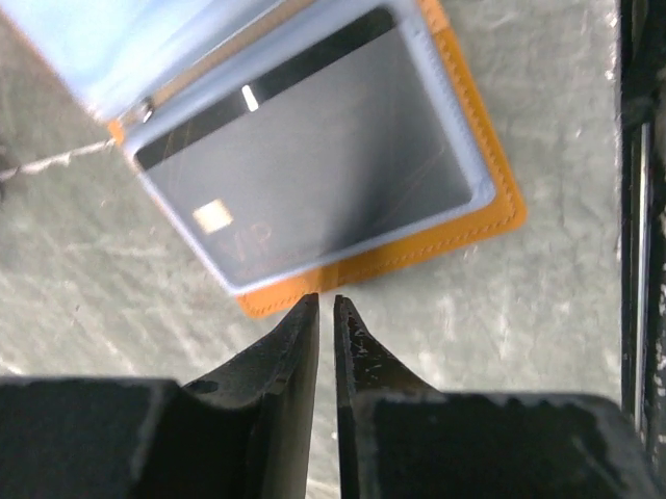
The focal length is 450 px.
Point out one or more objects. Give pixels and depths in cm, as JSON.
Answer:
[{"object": "black plastic credit card", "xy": [322, 178], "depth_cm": 12.4}, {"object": "orange leather-like folding card holder", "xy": [383, 261], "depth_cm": 14.1}]

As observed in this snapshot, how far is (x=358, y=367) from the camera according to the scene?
0.085 meters

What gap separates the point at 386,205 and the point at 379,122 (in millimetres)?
23

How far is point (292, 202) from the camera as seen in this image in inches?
5.12

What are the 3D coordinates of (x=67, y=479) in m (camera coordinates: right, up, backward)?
(-0.018, -0.015, -0.030)

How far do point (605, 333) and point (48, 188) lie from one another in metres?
0.202

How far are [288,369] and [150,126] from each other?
0.286 feet

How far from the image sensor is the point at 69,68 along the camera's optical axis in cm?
12.8

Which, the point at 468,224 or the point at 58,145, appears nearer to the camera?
the point at 468,224

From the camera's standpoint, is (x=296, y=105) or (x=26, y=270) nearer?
(x=296, y=105)

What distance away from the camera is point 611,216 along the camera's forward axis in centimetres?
12.5

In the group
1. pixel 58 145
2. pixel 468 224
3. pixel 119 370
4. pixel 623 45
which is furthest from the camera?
pixel 119 370

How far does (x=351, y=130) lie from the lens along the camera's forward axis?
0.115m

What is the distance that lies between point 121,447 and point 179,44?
11.1 centimetres

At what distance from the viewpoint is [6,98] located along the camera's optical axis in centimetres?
15.0

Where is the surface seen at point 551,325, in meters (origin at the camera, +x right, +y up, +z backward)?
(0.073, -0.026, -0.148)

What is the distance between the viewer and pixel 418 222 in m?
0.126

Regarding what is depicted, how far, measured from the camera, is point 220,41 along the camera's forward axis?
4.52 inches
